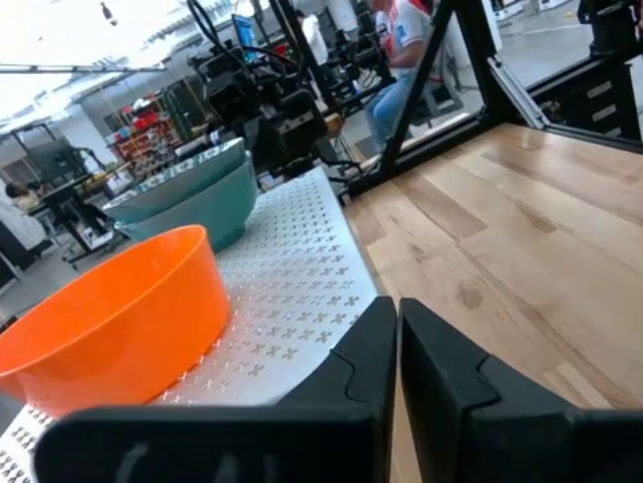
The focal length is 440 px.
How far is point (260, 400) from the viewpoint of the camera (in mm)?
168

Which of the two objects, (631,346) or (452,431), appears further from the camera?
(631,346)

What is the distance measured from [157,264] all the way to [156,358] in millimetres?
88

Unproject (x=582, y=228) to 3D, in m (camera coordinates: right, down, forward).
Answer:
(0.243, -0.012, 0.382)

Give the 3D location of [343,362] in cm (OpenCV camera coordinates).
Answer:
(0.4, 2.0, 7.0)

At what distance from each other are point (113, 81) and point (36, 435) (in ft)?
17.52

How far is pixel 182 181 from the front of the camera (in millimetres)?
317

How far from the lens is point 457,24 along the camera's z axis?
0.73 m

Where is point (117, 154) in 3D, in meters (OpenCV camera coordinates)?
(-2.154, -0.917, 4.825)

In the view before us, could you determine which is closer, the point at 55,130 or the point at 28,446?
the point at 28,446

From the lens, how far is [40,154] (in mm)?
4882

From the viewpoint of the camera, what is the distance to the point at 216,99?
0.55m

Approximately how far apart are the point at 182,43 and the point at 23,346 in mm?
5248

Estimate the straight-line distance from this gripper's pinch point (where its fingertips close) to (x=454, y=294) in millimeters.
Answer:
303

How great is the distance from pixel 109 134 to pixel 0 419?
297.8cm

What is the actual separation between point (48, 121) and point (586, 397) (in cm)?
574.5

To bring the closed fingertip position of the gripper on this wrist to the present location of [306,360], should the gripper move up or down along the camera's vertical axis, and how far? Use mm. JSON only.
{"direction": "down", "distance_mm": 28}

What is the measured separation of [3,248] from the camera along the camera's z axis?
4636 millimetres

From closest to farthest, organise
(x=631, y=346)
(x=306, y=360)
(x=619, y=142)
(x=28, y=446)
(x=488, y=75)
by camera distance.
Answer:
(x=306, y=360) < (x=28, y=446) < (x=631, y=346) < (x=619, y=142) < (x=488, y=75)

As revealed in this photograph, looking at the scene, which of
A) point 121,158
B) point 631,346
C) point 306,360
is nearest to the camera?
point 306,360

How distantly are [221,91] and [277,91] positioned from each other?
0.10 metres

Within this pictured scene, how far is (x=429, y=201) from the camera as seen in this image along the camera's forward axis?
597mm

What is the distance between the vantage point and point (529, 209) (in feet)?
1.49

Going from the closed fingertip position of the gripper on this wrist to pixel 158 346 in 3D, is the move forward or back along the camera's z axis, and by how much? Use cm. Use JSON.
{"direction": "forward", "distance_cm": 9.6}

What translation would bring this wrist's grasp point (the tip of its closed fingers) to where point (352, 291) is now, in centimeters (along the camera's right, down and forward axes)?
(-0.6, 0.3, 9.5)

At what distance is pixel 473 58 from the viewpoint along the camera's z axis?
27.83 inches

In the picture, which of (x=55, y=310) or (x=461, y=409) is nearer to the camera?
(x=461, y=409)
